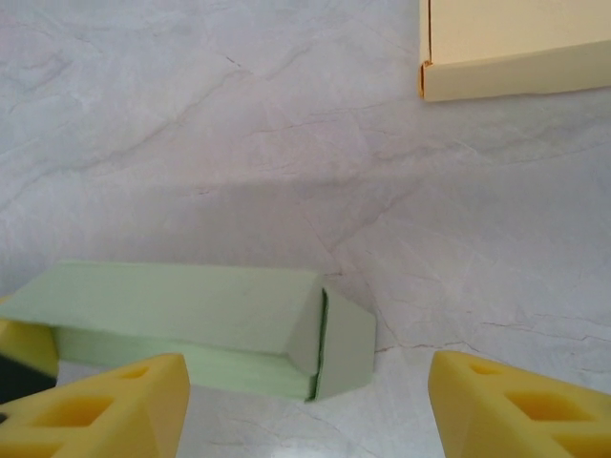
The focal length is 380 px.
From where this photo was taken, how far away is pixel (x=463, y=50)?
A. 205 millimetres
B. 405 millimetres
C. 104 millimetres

A

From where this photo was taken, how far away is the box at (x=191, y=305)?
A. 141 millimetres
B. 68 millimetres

A

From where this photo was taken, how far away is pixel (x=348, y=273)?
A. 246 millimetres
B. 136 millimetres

A

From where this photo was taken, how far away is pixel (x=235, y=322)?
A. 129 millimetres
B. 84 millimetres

A

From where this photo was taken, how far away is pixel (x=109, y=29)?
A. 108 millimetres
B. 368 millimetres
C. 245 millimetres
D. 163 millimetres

B

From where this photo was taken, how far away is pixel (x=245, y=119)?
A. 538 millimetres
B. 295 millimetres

B

